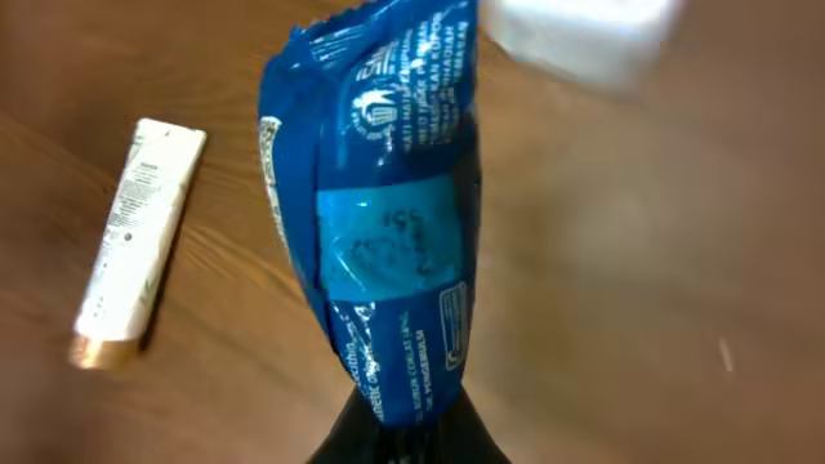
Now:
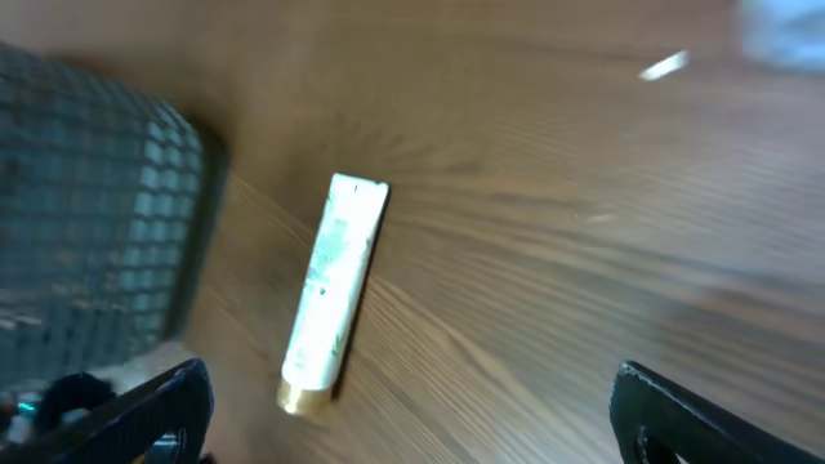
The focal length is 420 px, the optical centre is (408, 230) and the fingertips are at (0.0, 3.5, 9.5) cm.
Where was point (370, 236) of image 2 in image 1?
[185, 181]
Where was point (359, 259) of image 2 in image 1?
[171, 204]
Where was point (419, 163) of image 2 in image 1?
[241, 110]
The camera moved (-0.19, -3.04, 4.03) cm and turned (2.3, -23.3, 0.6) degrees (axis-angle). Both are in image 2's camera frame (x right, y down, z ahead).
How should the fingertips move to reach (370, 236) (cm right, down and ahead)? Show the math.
Match in image 1: (185, 181)
Lens distortion: small
Corrected for the turn = (185, 181) rotated by (-2.3, 23.3, -0.6) degrees = (374, 204)
Parallax in y = 204 - 236 = -32 px
Pixels from centre = 204 - 230 = -26 px
Depth = (focal length * move down - pixels from centre * move ahead) / parallax = (420 * (-3.04) - (-26) * 4.03) / (-32) = (-1276.8 - (-104.78)) / (-32) = -1172.02 / (-32) = 36.6 cm
Right of the camera = (x - centre x) * depth / focal length = (370 - 408) * 36.6 / 420 = -3.3 cm
Down from the camera = (y - centre y) * depth / focal length = (236 - 230) * 36.6 / 420 = 0.5 cm
From the fingertips = (right, down, depth) - fingertips = (-3.3, 0.5, 36.6) - (0.0, 3.5, 9.5) = (-3.3, -3.0, 27.1) cm
Is that point where the fingertips would close? no
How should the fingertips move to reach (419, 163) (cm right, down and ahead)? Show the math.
Match in image 1: (241, 110)
Lens distortion: small
Corrected for the turn = (241, 110) rotated by (-2.3, 23.3, -0.6) degrees = (420, 137)
Parallax in y = 137 - 163 = -26 px
Pixels from centre = 137 - 230 = -93 px
Depth = (focal length * move down - pixels from centre * move ahead) / parallax = (420 * (-3.04) - (-93) * 4.03) / (-26) = (-1276.8 - (-374.79)) / (-26) = -902.01 / (-26) = 34.7 cm
Right of the camera = (x - centre x) * depth / focal length = (419 - 408) * 34.7 / 420 = 0.9 cm
Down from the camera = (y - centre y) * depth / focal length = (163 - 230) * 34.7 / 420 = -5.5 cm
From the fingertips = (right, down, depth) - fingertips = (0.9, -5.5, 34.7) - (0.0, 3.5, 9.5) = (0.9, -9.0, 25.2) cm
Is that point where the fingertips would close? no
